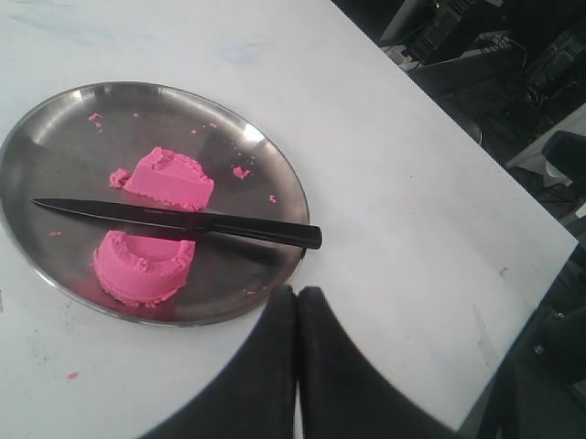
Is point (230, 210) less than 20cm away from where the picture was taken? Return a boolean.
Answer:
false
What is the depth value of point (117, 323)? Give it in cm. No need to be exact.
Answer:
32cm
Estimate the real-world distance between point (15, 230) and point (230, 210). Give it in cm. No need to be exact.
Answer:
17cm
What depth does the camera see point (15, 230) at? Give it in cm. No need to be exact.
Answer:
32cm
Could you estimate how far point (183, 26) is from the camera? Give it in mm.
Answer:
601mm
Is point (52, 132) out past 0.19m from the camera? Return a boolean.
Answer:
true
